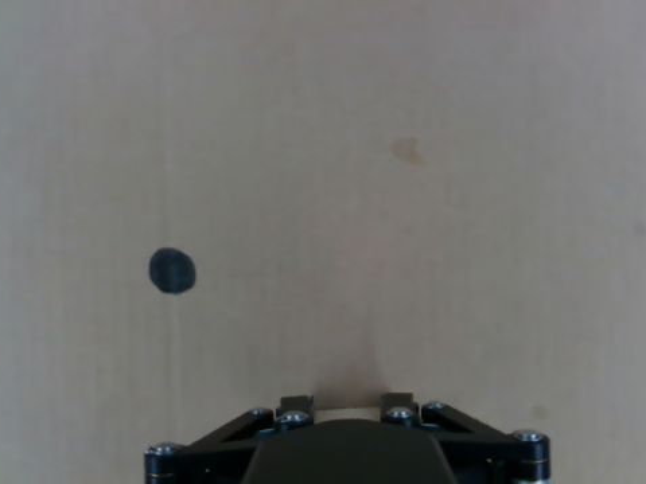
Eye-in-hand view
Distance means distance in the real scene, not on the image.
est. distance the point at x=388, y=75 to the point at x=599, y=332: 0.152 metres
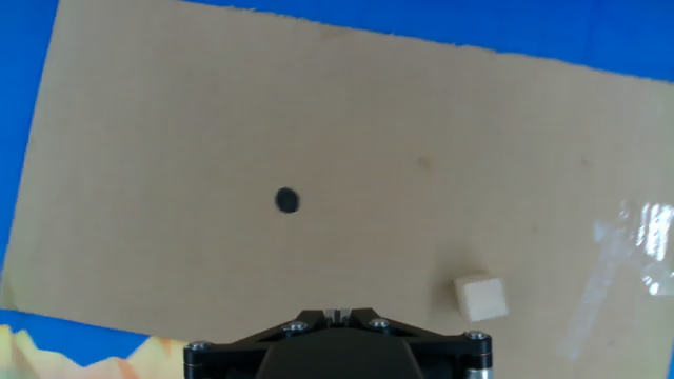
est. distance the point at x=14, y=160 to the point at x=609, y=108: 0.507 metres
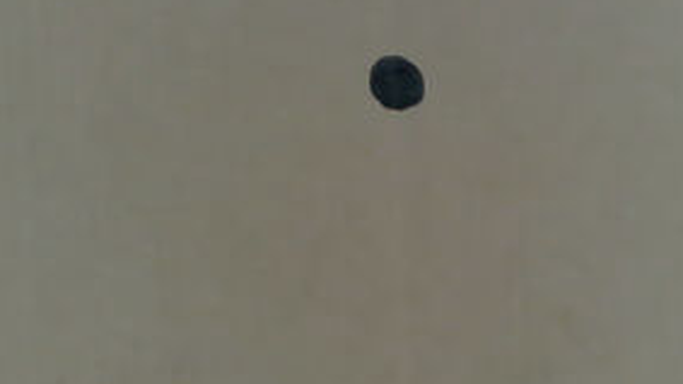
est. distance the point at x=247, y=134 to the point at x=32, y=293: 0.107 metres
